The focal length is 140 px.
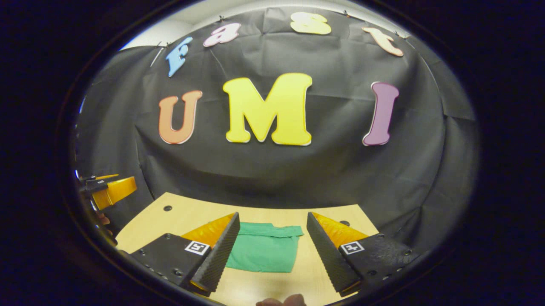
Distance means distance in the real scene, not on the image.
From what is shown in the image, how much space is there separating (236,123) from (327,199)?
56.7 cm

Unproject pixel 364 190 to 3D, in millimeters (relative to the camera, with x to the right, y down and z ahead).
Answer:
(447, 190, 544)

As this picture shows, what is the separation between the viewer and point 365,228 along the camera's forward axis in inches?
15.67

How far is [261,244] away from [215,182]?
1.318 feet

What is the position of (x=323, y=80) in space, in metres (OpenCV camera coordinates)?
(0.188, -0.327, 0.412)

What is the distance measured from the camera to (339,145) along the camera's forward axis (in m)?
0.481

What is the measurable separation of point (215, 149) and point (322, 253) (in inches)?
22.75

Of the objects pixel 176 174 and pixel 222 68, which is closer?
pixel 222 68

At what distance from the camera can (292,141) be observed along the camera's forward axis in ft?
1.647

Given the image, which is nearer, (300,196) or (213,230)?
(213,230)

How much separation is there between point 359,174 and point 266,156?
42.0cm

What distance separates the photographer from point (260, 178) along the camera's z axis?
581 mm

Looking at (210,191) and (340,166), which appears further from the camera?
(210,191)

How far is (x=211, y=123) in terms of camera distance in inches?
20.71

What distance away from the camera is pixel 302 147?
509 mm

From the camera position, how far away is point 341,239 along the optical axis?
0.078 metres

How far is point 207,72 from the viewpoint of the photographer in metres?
0.469

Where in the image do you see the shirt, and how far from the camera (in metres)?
(263,250), 0.343 metres
